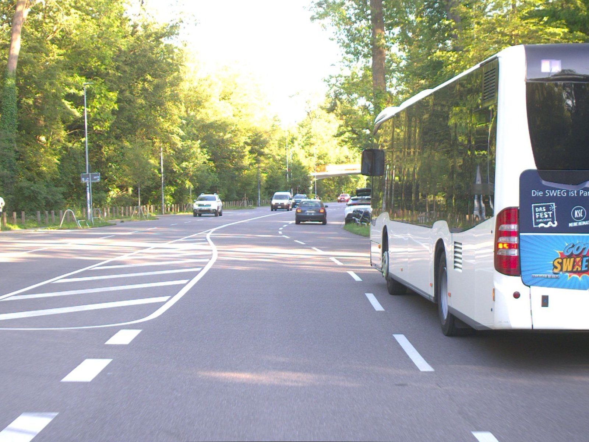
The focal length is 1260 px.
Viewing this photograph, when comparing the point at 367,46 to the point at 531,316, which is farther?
the point at 367,46

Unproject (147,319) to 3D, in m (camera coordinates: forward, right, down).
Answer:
(16.68, -1.95, 1.29)

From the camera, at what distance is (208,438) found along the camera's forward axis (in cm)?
840

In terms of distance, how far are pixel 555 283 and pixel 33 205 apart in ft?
226

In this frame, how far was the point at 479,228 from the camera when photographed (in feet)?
40.5

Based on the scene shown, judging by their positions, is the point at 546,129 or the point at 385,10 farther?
the point at 385,10

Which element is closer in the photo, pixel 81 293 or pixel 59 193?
pixel 81 293

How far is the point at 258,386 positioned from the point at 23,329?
525 cm

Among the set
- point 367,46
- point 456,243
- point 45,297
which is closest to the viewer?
point 456,243

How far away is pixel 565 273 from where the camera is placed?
10.1m

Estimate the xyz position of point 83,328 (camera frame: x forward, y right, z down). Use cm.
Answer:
(1550, -260, 131)

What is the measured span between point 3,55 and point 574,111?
70.7m

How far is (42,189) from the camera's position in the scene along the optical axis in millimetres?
76454

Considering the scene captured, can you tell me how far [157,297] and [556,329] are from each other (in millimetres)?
10974

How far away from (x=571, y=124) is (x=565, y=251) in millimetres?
1008

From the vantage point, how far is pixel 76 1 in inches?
3068

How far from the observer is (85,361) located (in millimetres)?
12337

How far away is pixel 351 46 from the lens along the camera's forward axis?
172 ft

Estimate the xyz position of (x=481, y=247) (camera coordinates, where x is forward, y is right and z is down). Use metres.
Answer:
(12.26, 1.81, 0.25)

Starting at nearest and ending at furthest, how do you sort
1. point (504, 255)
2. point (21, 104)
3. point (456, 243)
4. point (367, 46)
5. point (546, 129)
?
point (546, 129) → point (504, 255) → point (456, 243) → point (367, 46) → point (21, 104)

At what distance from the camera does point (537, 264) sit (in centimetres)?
1011

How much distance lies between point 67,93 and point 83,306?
203 feet

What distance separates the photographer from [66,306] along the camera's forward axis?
18.6 m
